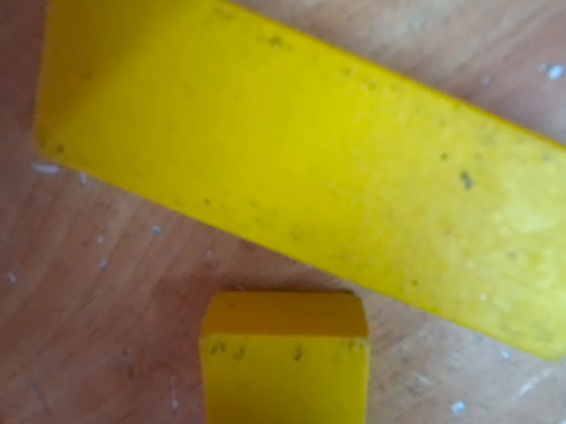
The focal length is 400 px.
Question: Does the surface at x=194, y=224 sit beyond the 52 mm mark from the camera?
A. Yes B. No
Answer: A

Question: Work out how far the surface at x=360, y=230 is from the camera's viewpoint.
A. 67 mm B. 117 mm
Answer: A

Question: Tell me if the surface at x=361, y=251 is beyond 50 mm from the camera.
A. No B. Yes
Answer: B

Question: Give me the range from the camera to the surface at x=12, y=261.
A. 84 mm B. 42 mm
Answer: A

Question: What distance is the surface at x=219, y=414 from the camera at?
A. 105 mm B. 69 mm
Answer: B

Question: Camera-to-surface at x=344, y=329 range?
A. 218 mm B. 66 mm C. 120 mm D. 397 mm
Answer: B

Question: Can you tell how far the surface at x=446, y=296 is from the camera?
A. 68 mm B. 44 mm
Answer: A

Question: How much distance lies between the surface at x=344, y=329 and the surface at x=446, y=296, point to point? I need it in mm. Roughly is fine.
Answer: 19 mm

